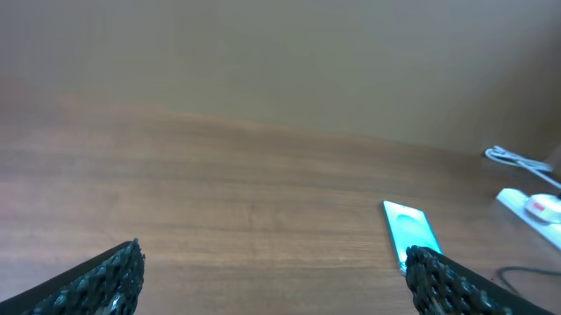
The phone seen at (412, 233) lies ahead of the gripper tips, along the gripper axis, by 9.6 in.
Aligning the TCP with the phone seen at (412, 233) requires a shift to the right.
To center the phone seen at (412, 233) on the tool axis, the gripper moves 7.4 in right and 7.9 in down.
